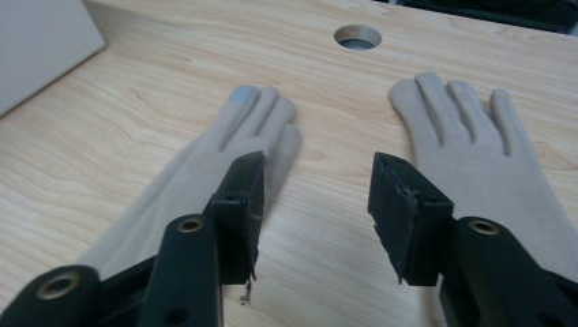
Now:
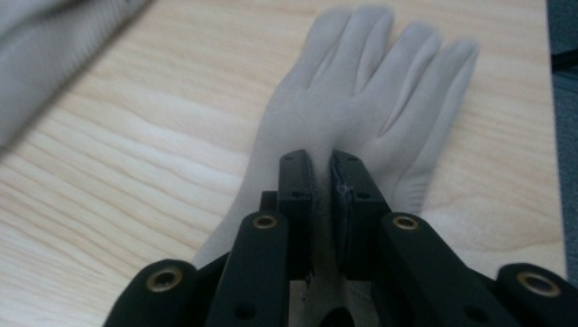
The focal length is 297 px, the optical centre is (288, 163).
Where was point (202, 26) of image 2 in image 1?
[336, 211]
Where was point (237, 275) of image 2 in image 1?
on the gripper
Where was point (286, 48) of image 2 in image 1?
hidden
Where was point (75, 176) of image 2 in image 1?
out of view
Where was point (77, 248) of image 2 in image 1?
out of view
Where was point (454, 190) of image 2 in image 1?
out of view
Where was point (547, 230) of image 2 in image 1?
out of view
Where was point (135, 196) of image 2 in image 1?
out of view
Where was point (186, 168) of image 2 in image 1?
out of view
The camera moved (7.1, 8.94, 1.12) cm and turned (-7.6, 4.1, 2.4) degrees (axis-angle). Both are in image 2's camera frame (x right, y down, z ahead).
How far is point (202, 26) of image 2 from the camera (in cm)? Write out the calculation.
Same point in image 1: (336, 211)
Lens distortion: small
With the camera's turn undone = (336, 211) rotated by (7.6, -4.1, -2.4) degrees = (315, 169)
Parallax in y = 169 - 26 = 143 px
Pixels from centre = 169 - 163 = 6 px
Depth = (focal length · move down - pixels from centre · move ahead) / parallax = (297 · 8.94 - 6 · 1.12) / 143 = (2655.18 - 6.72) / 143 = 2648.46 / 143 = 18.5 cm
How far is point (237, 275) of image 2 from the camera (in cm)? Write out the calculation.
Same point in image 1: it moves with the camera, so can't triangulate
Depth by eye ≈ 5.3 cm
